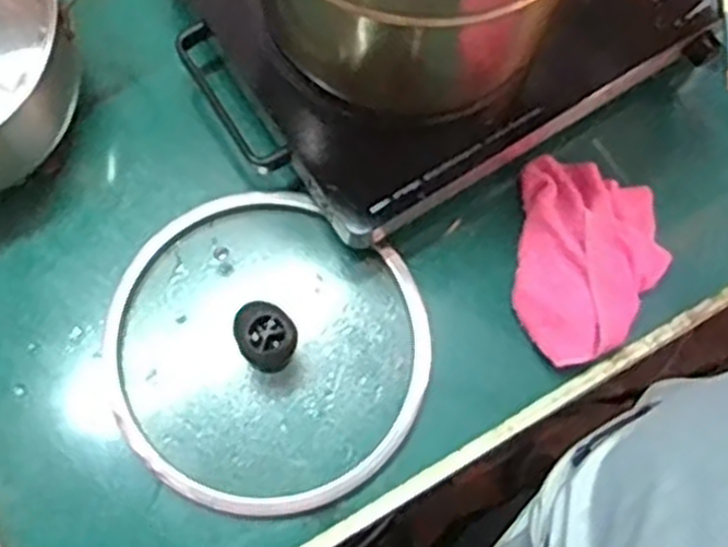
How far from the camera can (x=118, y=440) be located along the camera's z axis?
2.057 feet

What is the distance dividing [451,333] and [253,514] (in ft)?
0.668

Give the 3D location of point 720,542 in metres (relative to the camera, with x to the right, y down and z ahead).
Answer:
(0.135, 0.102, 0.329)

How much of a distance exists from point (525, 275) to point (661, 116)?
419 mm

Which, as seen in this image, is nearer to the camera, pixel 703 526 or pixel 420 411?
pixel 703 526

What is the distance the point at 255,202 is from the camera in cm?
68.5

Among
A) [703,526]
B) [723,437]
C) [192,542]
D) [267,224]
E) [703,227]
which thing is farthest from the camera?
[703,227]

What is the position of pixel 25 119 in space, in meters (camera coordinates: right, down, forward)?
(-0.262, -0.119, 0.652)

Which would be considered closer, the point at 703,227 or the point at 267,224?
the point at 267,224

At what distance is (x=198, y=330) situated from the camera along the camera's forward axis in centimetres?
66.2

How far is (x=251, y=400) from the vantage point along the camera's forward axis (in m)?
0.646

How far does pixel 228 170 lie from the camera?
2.313 feet

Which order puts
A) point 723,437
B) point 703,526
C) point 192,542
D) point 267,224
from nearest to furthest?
point 703,526 < point 723,437 < point 192,542 < point 267,224

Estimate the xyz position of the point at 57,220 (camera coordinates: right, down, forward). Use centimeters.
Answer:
(-24.9, -4.3, 68.5)

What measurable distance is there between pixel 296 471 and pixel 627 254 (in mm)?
307

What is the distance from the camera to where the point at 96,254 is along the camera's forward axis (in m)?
0.678

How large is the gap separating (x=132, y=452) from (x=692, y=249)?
72.0 centimetres

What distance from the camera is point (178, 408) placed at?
63.9 centimetres

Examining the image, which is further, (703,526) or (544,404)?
(544,404)

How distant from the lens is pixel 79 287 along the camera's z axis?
67.0 centimetres

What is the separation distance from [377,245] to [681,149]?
49.5cm

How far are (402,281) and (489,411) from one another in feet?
0.397

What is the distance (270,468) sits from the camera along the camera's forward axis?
0.634 m
